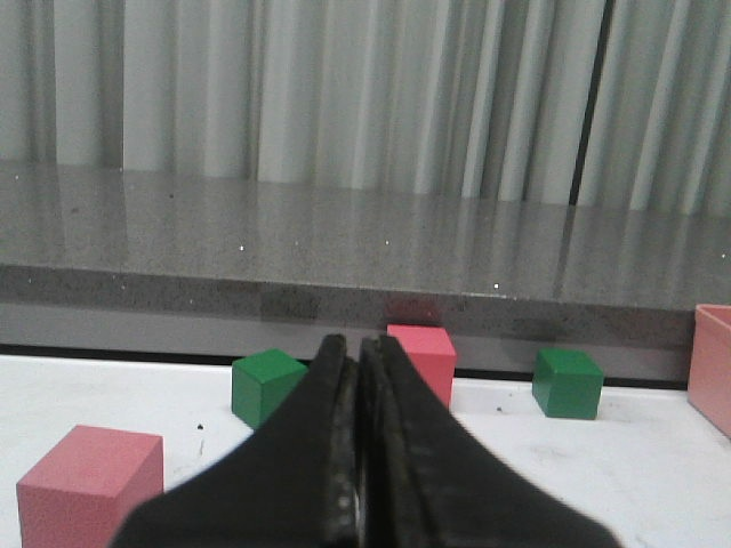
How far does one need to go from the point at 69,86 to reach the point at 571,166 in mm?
1026

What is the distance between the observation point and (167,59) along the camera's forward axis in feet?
3.621

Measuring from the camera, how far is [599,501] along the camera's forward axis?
1.407 feet

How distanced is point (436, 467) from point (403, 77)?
3.789ft

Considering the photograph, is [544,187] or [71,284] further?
[544,187]

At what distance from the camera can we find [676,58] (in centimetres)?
113.2

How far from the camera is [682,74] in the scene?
1.155 meters

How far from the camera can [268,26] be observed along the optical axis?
1.097 m

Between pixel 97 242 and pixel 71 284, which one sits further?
pixel 97 242

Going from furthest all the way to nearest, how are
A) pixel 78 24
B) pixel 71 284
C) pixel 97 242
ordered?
pixel 78 24
pixel 97 242
pixel 71 284

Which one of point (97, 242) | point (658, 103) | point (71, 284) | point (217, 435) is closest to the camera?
point (217, 435)

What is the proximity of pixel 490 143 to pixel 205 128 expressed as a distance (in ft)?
1.952

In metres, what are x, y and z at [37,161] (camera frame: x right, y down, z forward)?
(-0.668, -0.177, 1.147)

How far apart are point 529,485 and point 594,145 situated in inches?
48.48

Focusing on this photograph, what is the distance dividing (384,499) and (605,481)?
45.2 cm

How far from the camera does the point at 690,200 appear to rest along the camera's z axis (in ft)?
3.973

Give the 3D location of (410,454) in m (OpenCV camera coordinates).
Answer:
(0.006, 0.026, 0.070)

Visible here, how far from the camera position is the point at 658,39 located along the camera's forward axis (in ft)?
3.732

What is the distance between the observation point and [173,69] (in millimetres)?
1114

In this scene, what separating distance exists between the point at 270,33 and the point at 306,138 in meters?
0.212

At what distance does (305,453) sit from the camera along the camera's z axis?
69 millimetres

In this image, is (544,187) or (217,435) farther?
(544,187)

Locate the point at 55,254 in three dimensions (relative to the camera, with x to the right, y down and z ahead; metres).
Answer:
(-0.325, 0.006, 0.590)
